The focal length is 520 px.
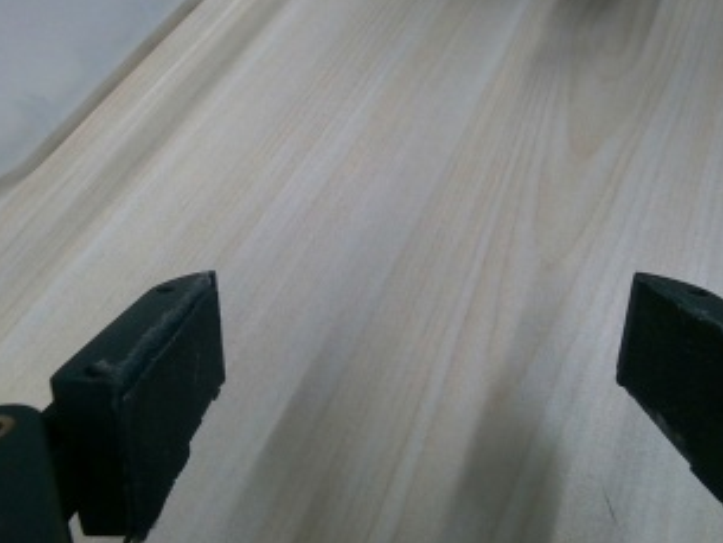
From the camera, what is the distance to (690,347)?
0.240 feet

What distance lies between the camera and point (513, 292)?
0.450 feet

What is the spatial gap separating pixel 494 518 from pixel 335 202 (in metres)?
0.092

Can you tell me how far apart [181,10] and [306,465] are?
0.561 feet

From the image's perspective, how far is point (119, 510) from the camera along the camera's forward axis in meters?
0.067

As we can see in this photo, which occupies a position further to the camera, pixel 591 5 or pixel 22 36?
pixel 591 5

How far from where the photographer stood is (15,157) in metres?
0.153

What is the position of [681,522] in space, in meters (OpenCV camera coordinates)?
(0.070, 0.055, 0.110)

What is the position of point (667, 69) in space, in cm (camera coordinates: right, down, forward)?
(10.6, -7.0, 17.4)

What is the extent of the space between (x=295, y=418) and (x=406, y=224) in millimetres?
62

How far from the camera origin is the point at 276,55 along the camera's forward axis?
182 mm

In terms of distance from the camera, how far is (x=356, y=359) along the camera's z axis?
0.427 ft

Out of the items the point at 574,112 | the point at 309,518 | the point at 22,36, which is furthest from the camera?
the point at 574,112

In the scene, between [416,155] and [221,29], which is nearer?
[416,155]

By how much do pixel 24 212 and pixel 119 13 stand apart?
71 millimetres

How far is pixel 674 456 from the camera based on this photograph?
0.382 ft

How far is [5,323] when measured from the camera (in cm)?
13.8

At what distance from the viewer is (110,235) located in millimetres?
149

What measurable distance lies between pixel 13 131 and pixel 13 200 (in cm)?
2.1

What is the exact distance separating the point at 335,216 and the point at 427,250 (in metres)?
0.029

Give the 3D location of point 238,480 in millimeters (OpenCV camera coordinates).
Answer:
(-28, 48, 118)

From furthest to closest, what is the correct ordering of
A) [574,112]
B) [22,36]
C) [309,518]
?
[574,112]
[22,36]
[309,518]

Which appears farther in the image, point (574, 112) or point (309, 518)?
point (574, 112)
